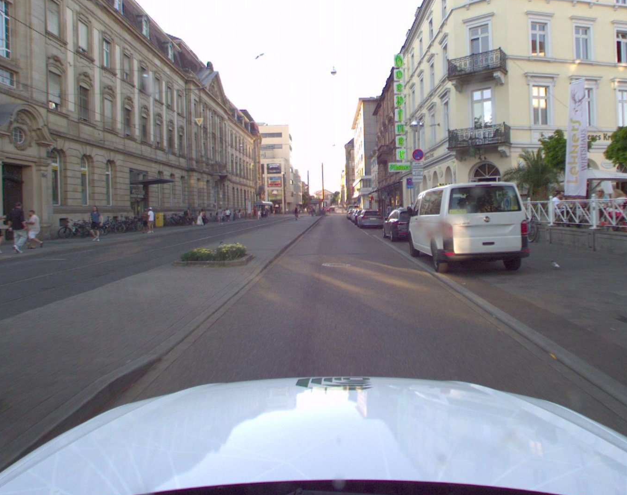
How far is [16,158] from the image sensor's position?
23.1 metres

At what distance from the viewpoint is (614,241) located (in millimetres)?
11353

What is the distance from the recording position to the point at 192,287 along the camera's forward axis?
8.65 meters

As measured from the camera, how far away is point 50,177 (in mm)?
26335

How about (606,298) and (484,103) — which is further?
(484,103)

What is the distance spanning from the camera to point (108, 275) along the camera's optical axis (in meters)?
9.48

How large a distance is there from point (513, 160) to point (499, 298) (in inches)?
743

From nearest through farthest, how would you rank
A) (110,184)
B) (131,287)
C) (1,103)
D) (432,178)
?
(131,287) → (1,103) → (432,178) → (110,184)

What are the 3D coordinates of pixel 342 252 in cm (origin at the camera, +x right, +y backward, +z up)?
(98, -1497, -13)

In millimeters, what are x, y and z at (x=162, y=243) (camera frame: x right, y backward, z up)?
(-6613, -20130, 239)

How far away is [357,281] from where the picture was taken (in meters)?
8.99

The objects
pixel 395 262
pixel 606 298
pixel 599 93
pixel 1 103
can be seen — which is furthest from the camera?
pixel 599 93

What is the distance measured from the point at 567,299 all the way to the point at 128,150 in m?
36.9

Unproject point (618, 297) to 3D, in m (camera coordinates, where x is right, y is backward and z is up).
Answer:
(4.48, -6.55, -0.71)

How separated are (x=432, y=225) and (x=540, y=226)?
723 centimetres

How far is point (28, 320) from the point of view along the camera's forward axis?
615 cm

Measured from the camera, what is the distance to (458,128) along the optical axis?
24.9 m

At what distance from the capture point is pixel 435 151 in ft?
99.9

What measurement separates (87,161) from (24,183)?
8.16 m

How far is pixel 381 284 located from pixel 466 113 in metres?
19.3

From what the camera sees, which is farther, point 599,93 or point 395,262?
point 599,93

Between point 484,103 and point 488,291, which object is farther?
point 484,103

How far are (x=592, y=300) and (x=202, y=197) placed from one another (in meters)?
53.6
